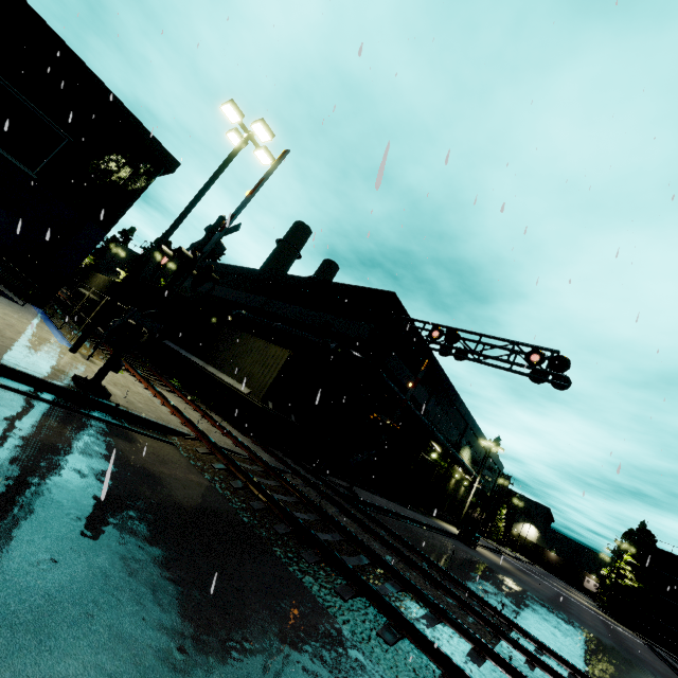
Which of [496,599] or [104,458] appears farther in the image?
[496,599]

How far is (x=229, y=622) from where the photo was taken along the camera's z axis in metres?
3.45

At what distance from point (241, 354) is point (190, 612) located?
48.1ft

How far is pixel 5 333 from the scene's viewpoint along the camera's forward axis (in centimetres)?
819

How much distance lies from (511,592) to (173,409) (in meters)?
18.2

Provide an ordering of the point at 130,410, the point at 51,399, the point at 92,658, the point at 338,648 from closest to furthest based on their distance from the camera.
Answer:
the point at 92,658 → the point at 338,648 → the point at 51,399 → the point at 130,410

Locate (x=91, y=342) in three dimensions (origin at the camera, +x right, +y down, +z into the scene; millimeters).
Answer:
(-11441, 171, 15680)

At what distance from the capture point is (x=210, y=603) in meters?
3.56

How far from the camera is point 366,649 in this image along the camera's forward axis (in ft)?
14.1

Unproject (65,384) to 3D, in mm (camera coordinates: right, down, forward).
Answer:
(-5566, 915, 6891)

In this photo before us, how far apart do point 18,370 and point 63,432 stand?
5.94 feet

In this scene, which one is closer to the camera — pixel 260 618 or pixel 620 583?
pixel 260 618

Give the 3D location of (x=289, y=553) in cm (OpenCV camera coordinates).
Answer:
(-82, 358, 566)

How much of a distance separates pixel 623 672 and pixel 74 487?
2054 centimetres

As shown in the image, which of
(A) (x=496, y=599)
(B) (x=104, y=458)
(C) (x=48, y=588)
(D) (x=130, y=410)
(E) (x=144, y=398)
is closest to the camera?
(C) (x=48, y=588)

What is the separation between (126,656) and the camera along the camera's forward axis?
98.0 inches

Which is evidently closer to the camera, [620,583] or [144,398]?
[144,398]

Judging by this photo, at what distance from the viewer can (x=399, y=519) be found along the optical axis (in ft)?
61.7

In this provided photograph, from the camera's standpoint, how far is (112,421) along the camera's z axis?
23.4 ft

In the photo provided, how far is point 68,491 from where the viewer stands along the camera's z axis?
13.2 ft

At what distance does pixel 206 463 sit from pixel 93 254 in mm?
78147

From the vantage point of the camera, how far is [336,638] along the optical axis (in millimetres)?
4262

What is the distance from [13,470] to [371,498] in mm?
17586
